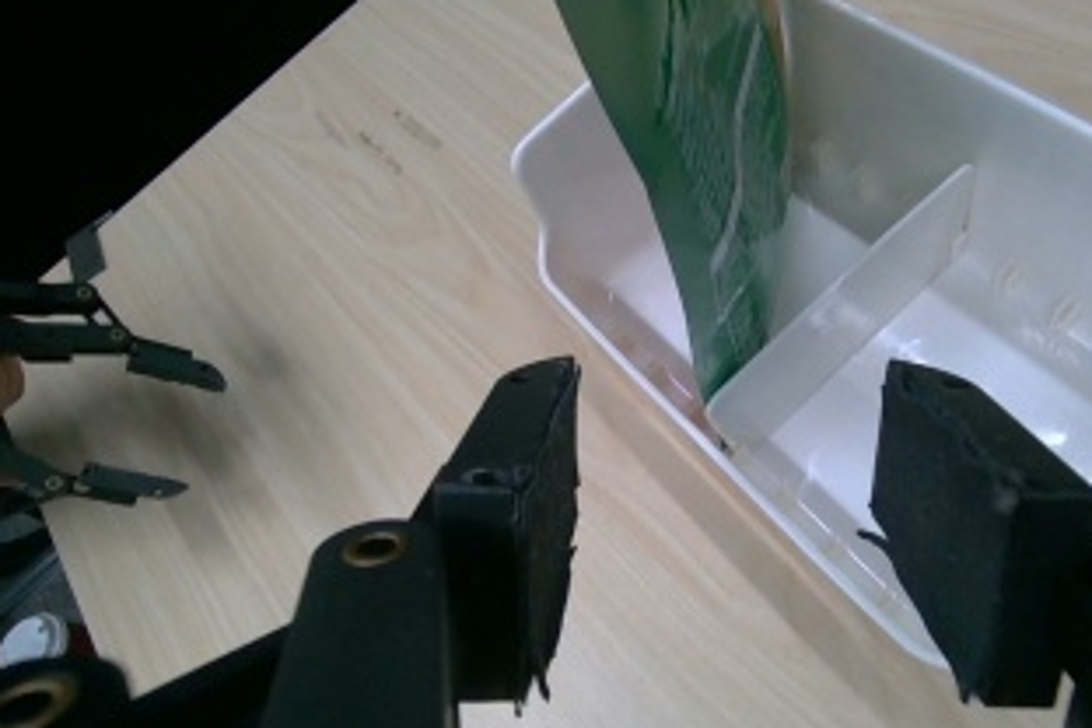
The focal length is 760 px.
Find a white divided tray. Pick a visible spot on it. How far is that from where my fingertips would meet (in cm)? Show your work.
Where the fingertips would meet: pixel (713, 404), depth ≈ 11.2 cm
White divided tray: pixel (1013, 257), depth ≈ 28.3 cm
Forward = object depth − fingertip depth = 28.3 − 11.2 = 17.1 cm
Right of the fingertips ≈ 12.5 cm
Down from the fingertips ≈ -4.5 cm
Distance = √(forward² + right² + down²) = √(17.1² + 12.5² + (-4.5)²) = 21.7 cm
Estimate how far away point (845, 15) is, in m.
0.266
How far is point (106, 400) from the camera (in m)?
0.423
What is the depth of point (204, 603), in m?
0.349
